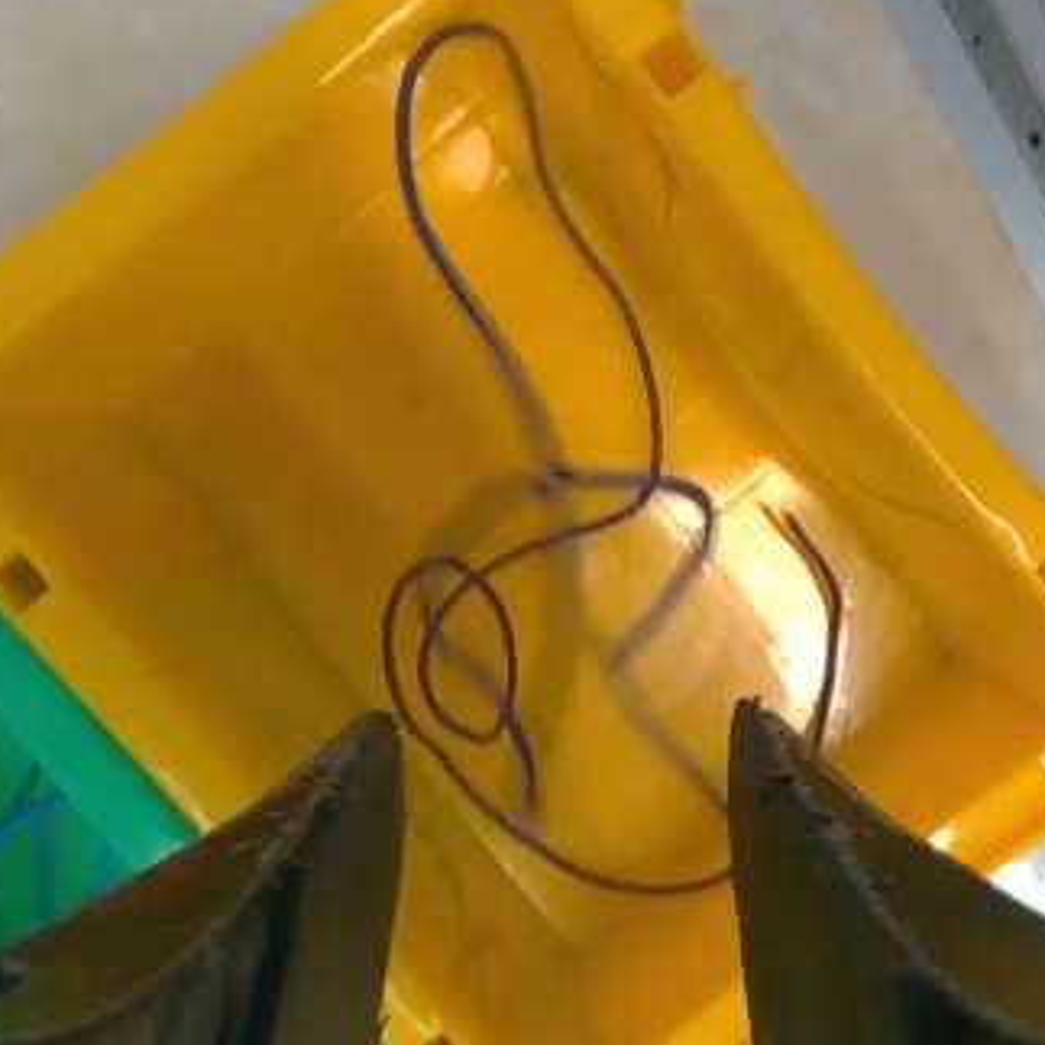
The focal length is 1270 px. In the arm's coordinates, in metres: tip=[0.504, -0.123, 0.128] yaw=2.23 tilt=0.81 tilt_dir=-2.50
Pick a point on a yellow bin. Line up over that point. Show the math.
Yellow bin: at (215, 399)
Spot straight below the gripper: (563, 630)
Offset right in the picture ≈ -0.067 m
Offset up in the picture ≈ 0.044 m
Picture right, in the arm's axes = (cos(yaw), sin(yaw)) = (cos(2.23), sin(2.23)) = (-0.612, 0.790)
Picture up, in the arm's axes = (-sin(yaw), cos(yaw)) = (-0.790, -0.612)
Move = offset right · picture right + offset up · picture up = -0.067 · (-0.612, 0.790) + 0.044 · (-0.790, -0.612) = (0.006, -0.080) m
New position = tip + move = (0.504, -0.123) + (0.006, -0.080) = (0.510, -0.203) m
Length of the move = √(0.006² + (-0.080)²) = 0.080 m
Lined up already (within 0.02 m)? 0.080 ≥ 0.02, so no
